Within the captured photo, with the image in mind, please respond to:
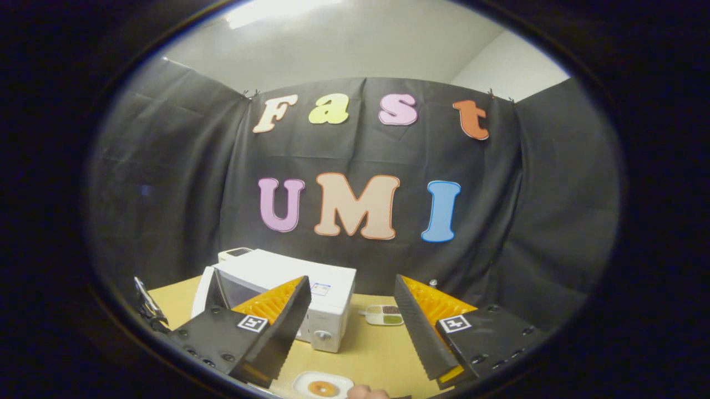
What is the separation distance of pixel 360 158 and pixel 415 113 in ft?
1.262

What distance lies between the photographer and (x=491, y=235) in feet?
2.187

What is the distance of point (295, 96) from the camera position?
864 mm

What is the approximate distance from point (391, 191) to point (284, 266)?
1.793ft

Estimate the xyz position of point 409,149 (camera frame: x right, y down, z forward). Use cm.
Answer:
(24.3, -27.4, 74.2)

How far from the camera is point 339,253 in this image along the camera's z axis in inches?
31.59

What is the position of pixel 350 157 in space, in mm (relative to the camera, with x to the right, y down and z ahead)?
(-22, -243, 792)

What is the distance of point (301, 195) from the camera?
2.746 feet

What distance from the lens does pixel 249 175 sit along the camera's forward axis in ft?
2.973

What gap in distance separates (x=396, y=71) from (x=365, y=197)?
162.7 centimetres

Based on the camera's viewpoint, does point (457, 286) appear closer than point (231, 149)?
Yes

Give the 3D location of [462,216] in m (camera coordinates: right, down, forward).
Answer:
(0.486, 0.069, 0.700)

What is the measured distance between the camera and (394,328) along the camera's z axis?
498 millimetres

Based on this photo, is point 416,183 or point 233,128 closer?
point 416,183

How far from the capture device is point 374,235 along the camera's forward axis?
76.9 centimetres

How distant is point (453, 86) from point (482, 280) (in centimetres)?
124.3

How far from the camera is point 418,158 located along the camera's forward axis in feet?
2.409

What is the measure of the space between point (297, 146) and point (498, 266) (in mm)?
1258

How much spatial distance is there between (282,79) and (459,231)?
167.1cm

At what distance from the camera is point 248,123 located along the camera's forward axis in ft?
2.932

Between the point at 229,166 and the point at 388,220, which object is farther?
the point at 229,166
